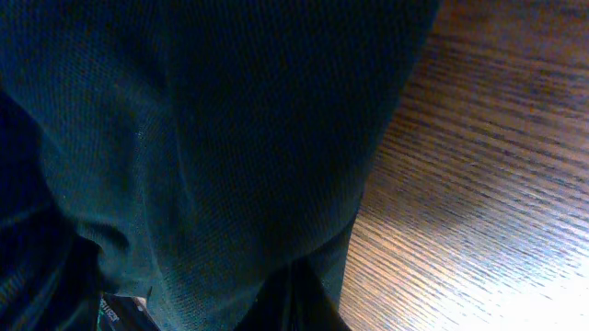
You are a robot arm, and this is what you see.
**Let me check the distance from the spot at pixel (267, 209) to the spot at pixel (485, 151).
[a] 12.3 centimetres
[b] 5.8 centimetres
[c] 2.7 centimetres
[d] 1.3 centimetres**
[b] 5.8 centimetres

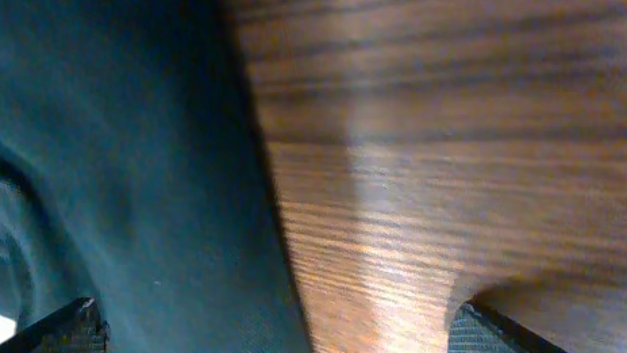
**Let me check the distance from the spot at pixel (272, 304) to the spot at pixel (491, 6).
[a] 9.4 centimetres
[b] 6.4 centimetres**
[a] 9.4 centimetres

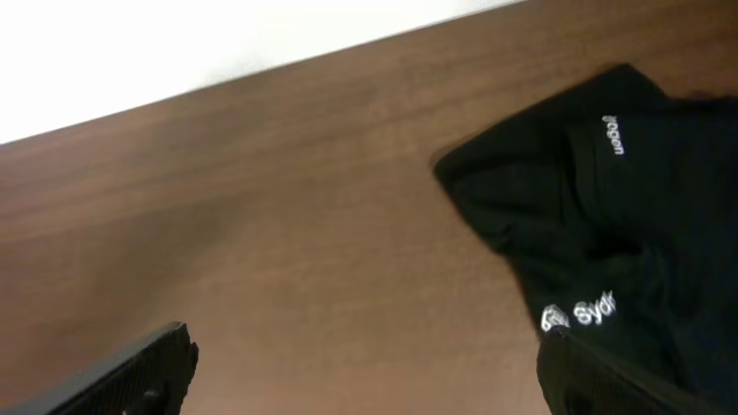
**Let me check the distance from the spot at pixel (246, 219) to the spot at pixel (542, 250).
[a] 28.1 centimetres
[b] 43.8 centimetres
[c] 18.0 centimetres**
[a] 28.1 centimetres

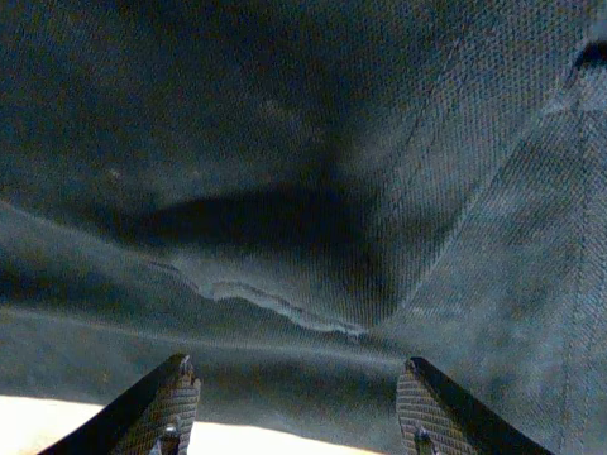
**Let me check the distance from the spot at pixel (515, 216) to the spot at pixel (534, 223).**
0.4 centimetres

